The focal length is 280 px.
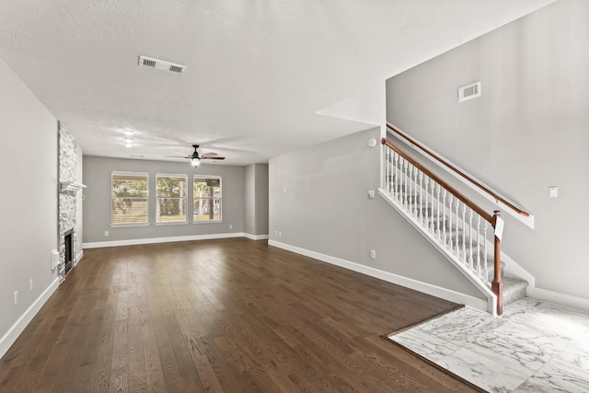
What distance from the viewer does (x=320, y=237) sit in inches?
240

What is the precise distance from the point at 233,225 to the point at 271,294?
623 centimetres

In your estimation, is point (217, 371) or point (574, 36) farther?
point (574, 36)

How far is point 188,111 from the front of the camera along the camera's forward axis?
13.1 feet

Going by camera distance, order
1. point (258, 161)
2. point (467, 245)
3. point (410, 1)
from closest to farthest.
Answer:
point (410, 1), point (467, 245), point (258, 161)

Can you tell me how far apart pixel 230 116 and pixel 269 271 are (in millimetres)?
2801

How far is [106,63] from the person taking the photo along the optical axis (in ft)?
8.42

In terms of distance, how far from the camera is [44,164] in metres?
3.74

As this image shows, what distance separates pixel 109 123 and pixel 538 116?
6370 millimetres

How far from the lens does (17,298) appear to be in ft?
9.25

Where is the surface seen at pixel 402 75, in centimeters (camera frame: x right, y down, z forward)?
(236, -263, 616)

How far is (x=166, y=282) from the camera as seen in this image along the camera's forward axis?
4.56 meters

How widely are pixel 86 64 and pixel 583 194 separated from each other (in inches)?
223

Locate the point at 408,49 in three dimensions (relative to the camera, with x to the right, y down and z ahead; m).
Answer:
(0.96, -1.25, 2.39)

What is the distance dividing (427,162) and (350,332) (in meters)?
3.87

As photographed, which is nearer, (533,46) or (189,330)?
(189,330)

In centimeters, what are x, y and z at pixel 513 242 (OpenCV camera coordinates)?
(320, 67, 411)

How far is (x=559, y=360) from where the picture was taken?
233cm

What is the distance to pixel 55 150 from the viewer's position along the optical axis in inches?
167

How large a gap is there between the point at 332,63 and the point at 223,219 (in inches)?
308

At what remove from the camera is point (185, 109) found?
12.8 ft

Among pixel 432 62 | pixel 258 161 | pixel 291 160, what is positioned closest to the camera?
pixel 432 62

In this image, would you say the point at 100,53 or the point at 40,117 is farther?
the point at 40,117
